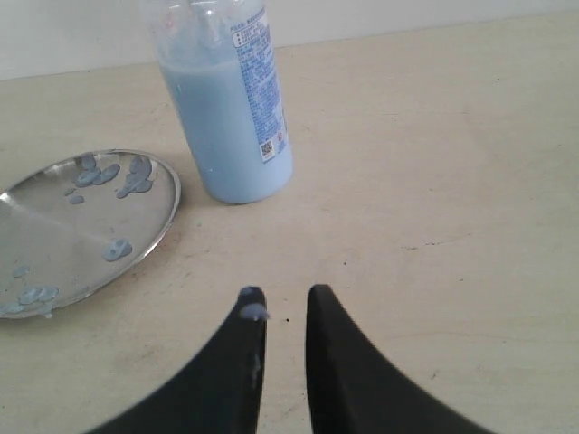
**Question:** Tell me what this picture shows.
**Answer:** A bottle of light blue liquid and a round silver plate with bluish blobs on it sit on a pale surface, with two dark gripper fingers in the foreground.

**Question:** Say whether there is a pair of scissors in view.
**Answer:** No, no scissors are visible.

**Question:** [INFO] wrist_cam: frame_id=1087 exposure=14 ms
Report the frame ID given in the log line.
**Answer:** The frame ID is 1087.

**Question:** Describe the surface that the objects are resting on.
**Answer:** The objects rest on a pale, wood-like tabletop with small marks on it.

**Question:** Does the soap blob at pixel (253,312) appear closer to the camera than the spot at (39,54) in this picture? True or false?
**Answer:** True.

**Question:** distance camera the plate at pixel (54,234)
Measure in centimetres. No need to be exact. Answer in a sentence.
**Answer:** In this image, the depth of the plate at pixel (54,234) is roughly 39 cm.

